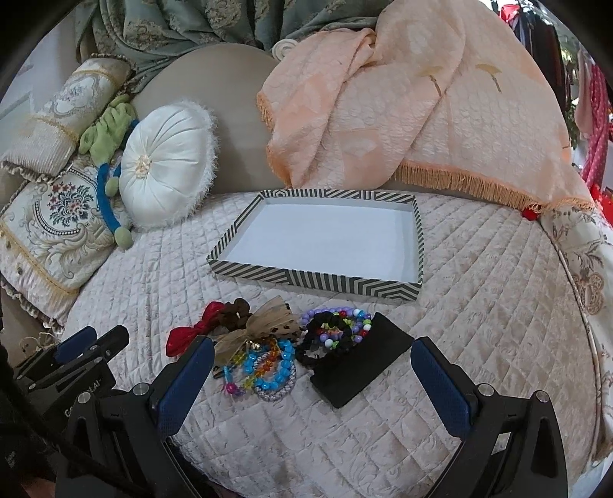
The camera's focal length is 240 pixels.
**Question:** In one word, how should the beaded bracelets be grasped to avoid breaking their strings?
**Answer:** Gently

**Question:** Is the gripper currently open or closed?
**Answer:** The gripper is open.

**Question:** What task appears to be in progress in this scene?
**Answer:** The task appears to be sorting or placing the small accessories into the empty box.

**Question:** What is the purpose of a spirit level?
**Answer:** A spirit level is used to check whether a surface is perfectly horizontal or vertical.

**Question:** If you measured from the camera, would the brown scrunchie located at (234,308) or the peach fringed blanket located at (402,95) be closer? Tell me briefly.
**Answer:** The brown scrunchie is nearer the lens.

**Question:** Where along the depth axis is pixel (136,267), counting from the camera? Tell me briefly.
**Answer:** Depth: 45.9 centimeters.

